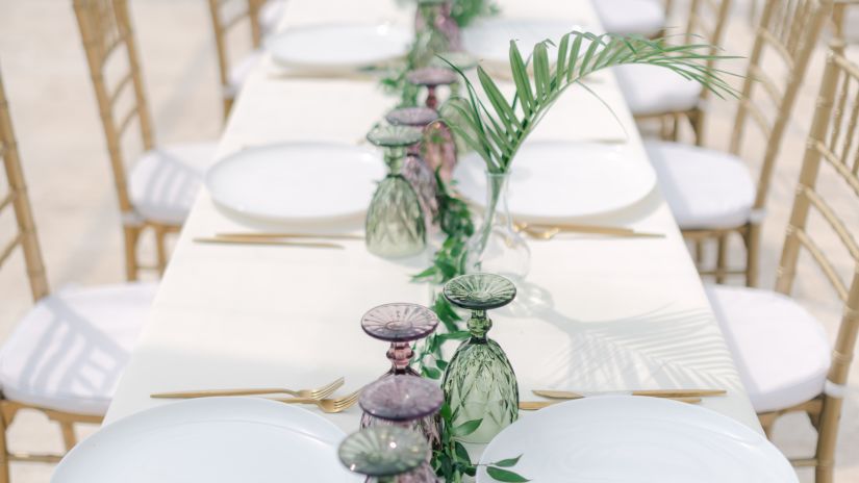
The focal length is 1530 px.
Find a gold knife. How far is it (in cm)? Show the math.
Location: (633, 393)
Edge pixels: (531, 391), (725, 391)
Size in pixels = 725 − 531 = 194 px
Physical size ≈ 21.5 cm
Distance = focal length × physical size / size in pixels = 1530 × 21.5 / 194 = 169.6 cm
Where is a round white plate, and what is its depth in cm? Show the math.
Location: (562, 179)
Edge pixels: (458, 181), (654, 177)
Size in pixels = √((654 − 458)² + (181 − 177)²) = 196 px
Physical size ≈ 28.4 cm
Distance = focal length × physical size / size in pixels = 1530 × 28.4 / 196 = 221.7 cm
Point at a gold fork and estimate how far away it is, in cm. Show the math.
Location: (254, 392)
Edge pixels: (150, 395), (342, 384)
Size in pixels = √((342 − 150)² + (395 − 384)²) = 192 px
Physical size ≈ 21.2 cm
Distance = focal length × physical size / size in pixels = 1530 × 21.2 / 192 = 168.9 cm
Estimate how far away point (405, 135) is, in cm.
186.5
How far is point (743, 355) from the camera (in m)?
2.216
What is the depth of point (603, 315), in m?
1.872
